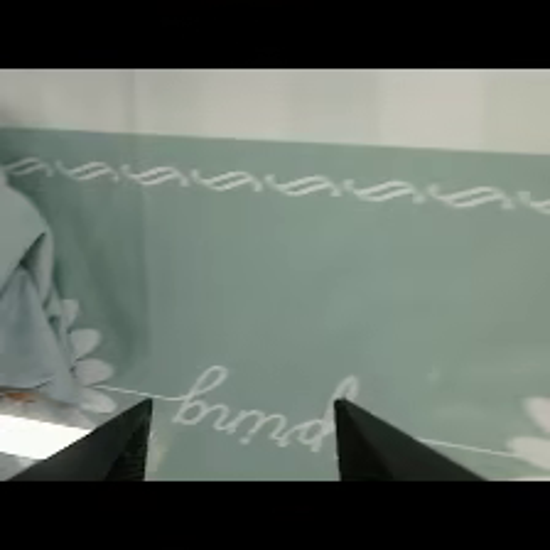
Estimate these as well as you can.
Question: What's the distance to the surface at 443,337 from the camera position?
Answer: 25.6 centimetres

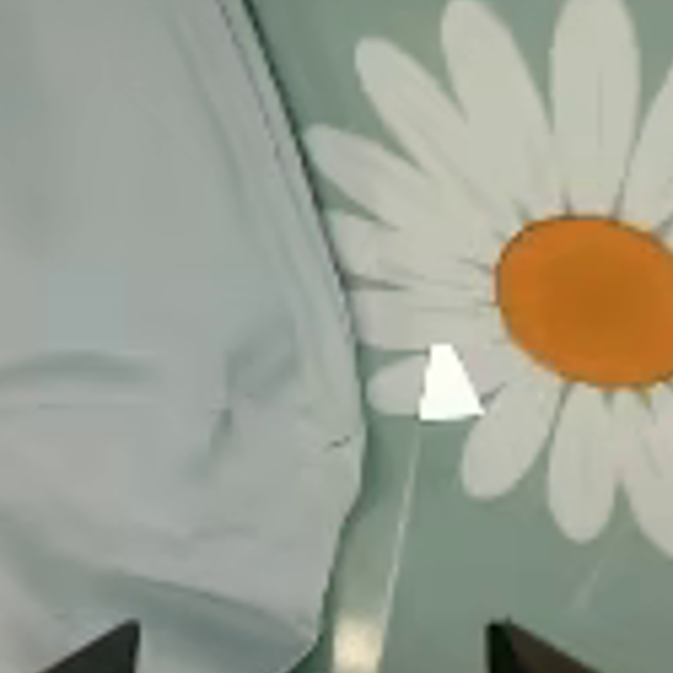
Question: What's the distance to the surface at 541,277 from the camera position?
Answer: 24.6 centimetres

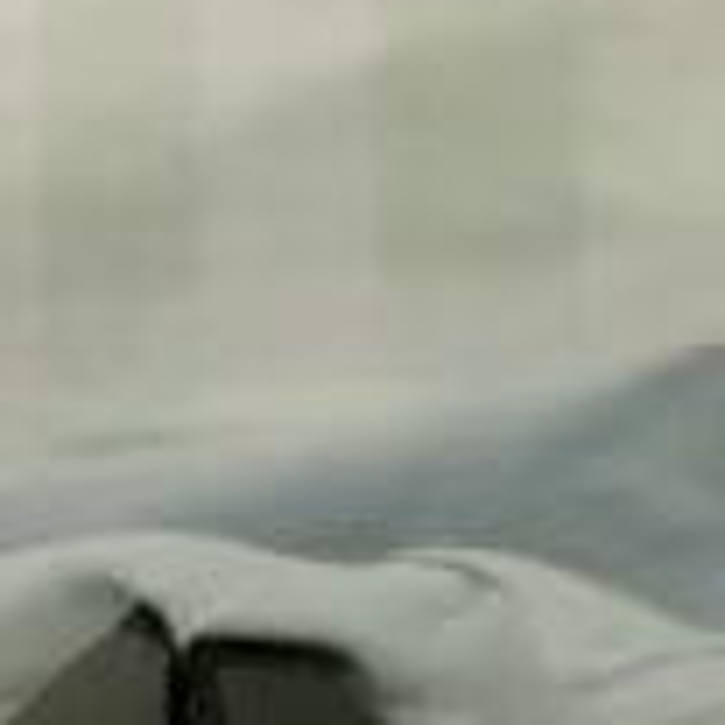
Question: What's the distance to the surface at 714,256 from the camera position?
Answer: 26.2 centimetres

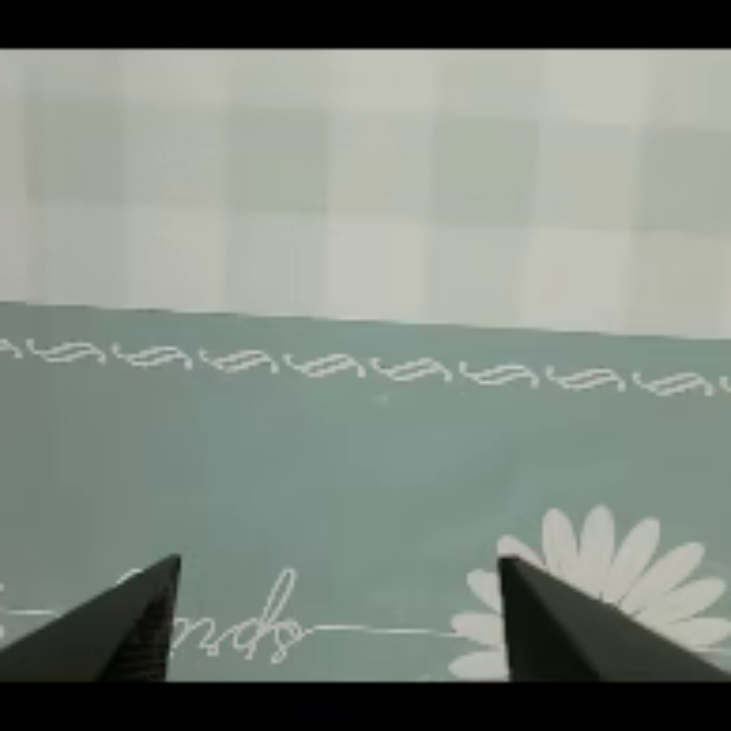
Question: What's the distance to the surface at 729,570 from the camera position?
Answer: 37.7 centimetres

